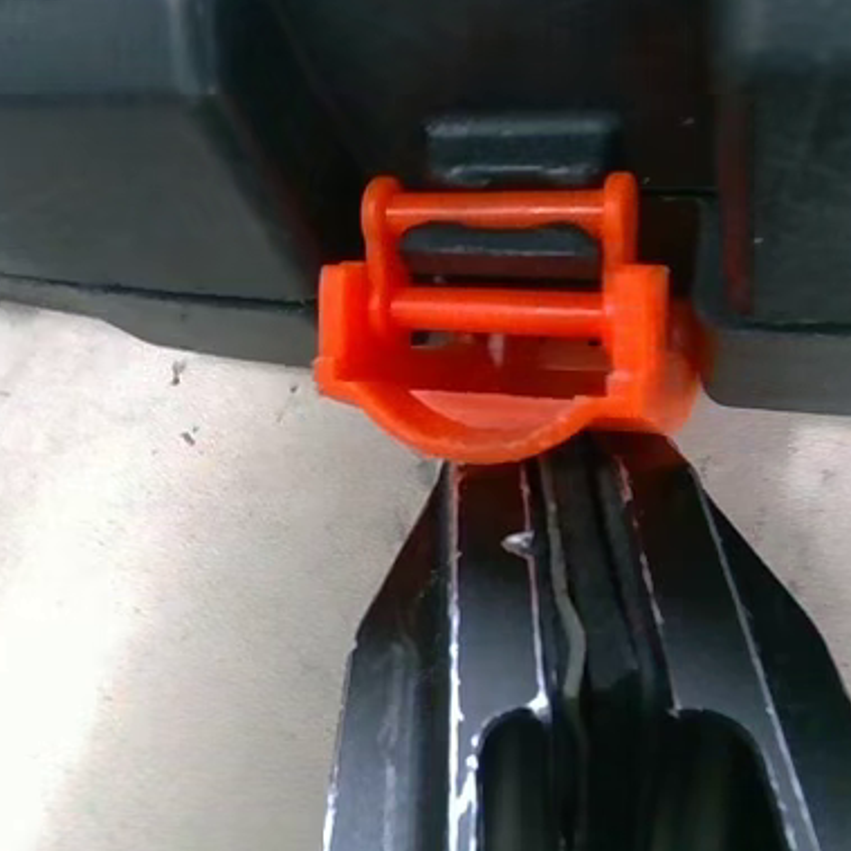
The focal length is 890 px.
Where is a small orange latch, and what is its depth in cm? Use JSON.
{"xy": [479, 373], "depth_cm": 7.4}
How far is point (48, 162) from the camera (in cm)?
6.8
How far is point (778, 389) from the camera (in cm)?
8.5
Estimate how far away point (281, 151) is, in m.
0.067
